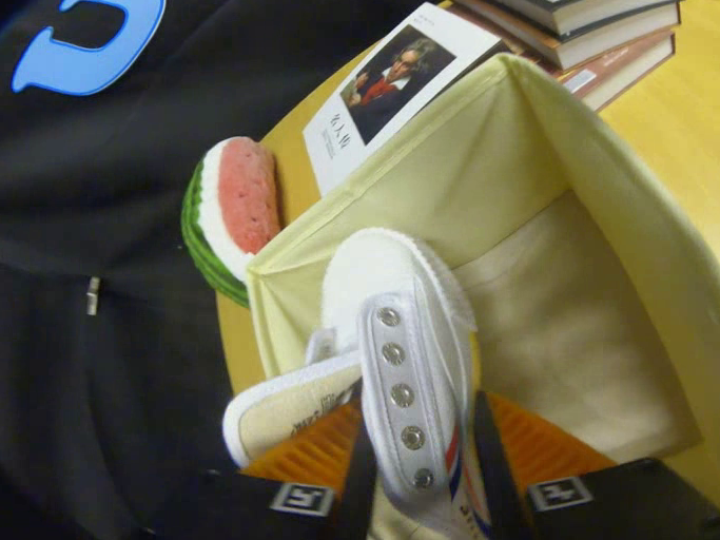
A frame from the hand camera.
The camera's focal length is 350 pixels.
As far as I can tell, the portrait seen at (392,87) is 30.1 cm from the camera.
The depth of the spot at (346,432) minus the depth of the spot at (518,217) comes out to -11.7 cm.
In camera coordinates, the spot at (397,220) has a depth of 19.4 cm.
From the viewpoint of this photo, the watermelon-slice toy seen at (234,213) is 40.2 cm away.
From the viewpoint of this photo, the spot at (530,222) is 23.3 cm away.
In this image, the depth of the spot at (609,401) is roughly 17.9 cm.
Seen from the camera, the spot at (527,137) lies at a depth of 15.1 cm.
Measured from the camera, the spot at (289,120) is 55.1 cm away.
